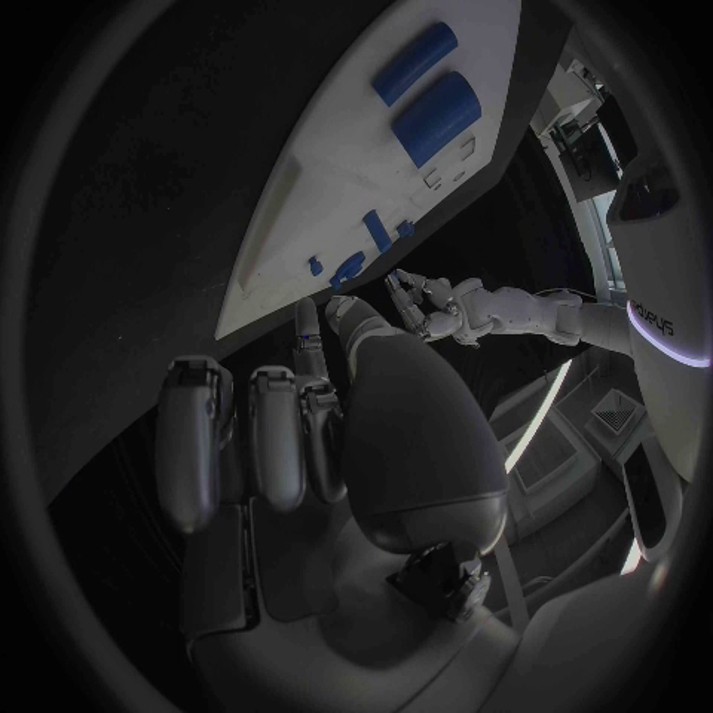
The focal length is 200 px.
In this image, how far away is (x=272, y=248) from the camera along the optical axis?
0.131 m

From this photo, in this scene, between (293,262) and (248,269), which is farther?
(293,262)

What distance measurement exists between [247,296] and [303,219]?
0.105 metres

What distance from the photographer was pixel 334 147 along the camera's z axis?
9.9 centimetres

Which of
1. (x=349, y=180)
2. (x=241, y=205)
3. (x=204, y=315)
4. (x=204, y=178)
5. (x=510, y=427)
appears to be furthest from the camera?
(x=510, y=427)

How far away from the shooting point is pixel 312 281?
0.304 m

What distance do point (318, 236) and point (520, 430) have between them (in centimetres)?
278.7

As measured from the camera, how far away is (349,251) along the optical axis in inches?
11.32

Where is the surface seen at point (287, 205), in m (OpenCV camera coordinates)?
(-0.038, -0.072, 0.103)

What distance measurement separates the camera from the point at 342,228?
0.180 meters

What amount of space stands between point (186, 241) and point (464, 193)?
1.880 feet

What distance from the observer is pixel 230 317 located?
0.204 meters

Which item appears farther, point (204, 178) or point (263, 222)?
point (263, 222)

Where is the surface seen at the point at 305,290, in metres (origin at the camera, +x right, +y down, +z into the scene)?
(-0.077, -0.087, 0.321)

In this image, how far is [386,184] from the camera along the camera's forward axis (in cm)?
17.9

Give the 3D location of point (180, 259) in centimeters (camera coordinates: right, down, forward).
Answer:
(-11.0, -5.0, 9.5)

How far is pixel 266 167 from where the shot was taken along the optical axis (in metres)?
0.090

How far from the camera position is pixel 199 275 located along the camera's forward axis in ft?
0.401

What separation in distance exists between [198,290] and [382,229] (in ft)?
0.583

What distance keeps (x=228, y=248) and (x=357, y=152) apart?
0.358ft

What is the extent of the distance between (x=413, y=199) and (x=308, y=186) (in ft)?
0.725

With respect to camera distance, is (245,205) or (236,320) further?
(236,320)

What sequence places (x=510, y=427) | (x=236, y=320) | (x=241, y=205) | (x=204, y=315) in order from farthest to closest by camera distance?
1. (x=510, y=427)
2. (x=236, y=320)
3. (x=204, y=315)
4. (x=241, y=205)
